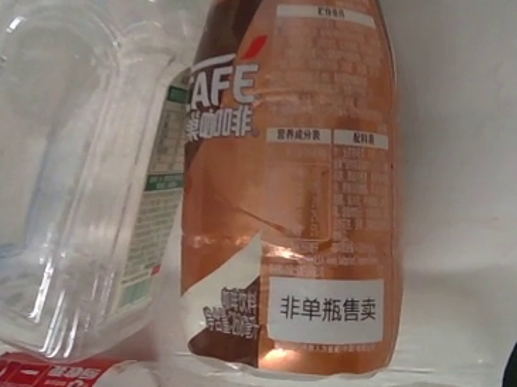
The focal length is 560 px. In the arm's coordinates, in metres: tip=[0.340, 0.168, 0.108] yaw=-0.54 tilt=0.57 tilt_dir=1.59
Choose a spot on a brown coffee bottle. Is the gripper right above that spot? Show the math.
Brown coffee bottle: pixel (291, 132)
Going straight down, the gripper lands at: (289, 314)
Gap right in the picture ≈ 0.000 m
Gap up in the picture ≈ 0.039 m
Picture right, in the arm's axes = (cos(yaw), sin(yaw)) = (cos(-0.54), sin(-0.54)) = (0.858, -0.514)
Picture up, in the arm's axes = (-sin(yaw), cos(yaw)) = (0.514, 0.858)
Move = gap right × picture right + gap up × picture up = 0.000 × (0.858, -0.514) + 0.039 × (0.514, 0.858) = (0.020, 0.033) m
New position = tip + move = (0.340, 0.168) + (0.020, 0.033) = (0.360, 0.201) m
Length of the move = √(0.020² + 0.033²) = 0.039 m
Lined up (within 0.02 m)? 0.039 ≥ 0.02, so no
